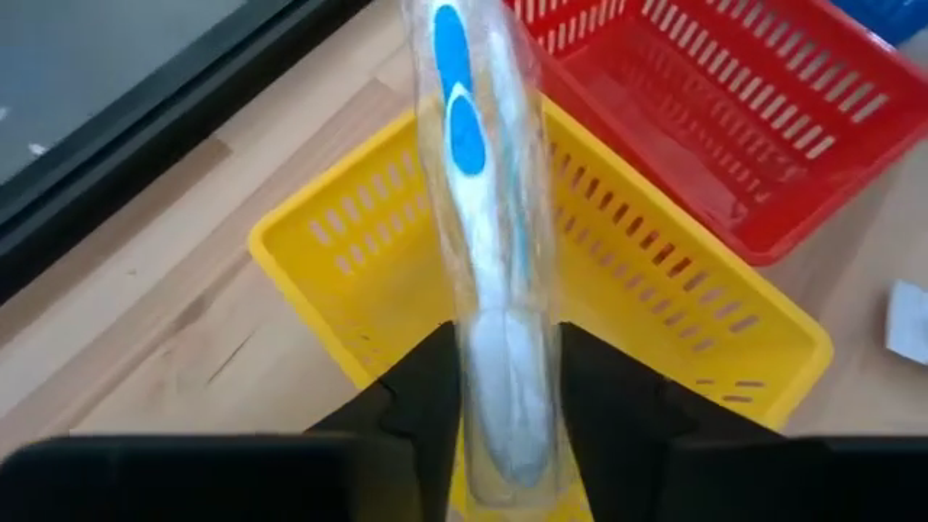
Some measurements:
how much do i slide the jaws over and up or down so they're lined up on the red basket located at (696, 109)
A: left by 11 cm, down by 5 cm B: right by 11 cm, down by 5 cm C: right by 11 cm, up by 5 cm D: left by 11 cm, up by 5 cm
C
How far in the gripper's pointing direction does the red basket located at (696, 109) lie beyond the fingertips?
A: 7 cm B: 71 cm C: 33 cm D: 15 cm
D
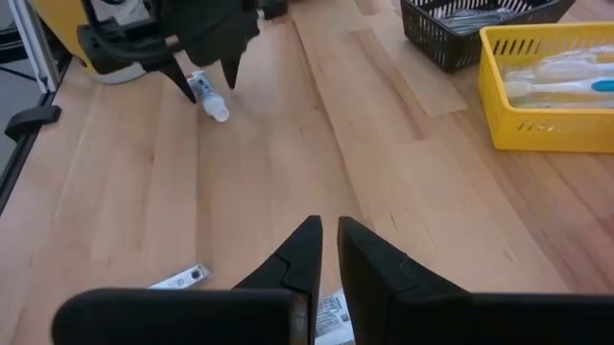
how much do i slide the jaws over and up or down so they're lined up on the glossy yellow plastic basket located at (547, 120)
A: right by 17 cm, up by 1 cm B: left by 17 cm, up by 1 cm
A
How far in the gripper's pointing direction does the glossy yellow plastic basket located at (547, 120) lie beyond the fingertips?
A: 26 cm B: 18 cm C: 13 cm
C
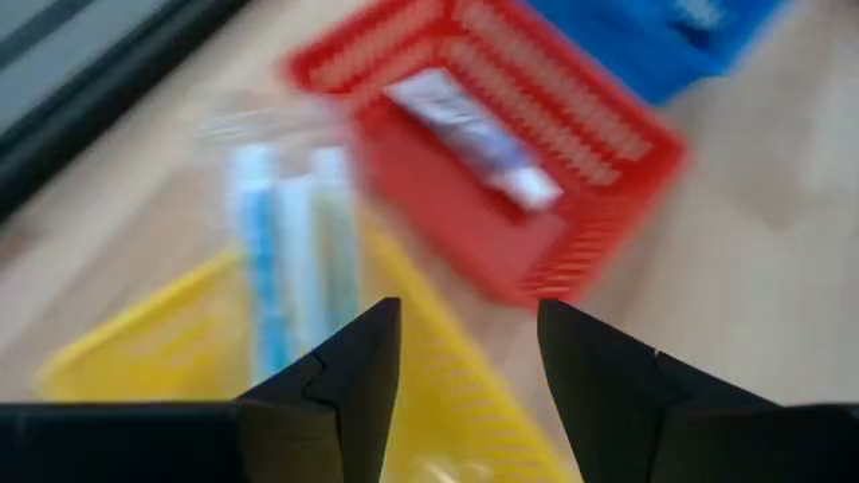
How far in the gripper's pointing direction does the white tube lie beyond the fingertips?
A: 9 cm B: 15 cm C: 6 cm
B
